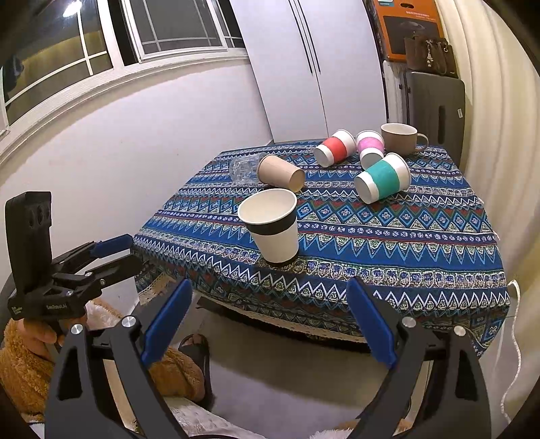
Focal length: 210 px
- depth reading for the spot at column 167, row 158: 0.867 m
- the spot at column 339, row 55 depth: 1.039 m
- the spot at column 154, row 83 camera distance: 0.692 m
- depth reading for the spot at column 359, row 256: 0.262 m
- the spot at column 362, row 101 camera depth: 1.223 m
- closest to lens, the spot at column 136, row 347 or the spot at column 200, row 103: the spot at column 136, row 347
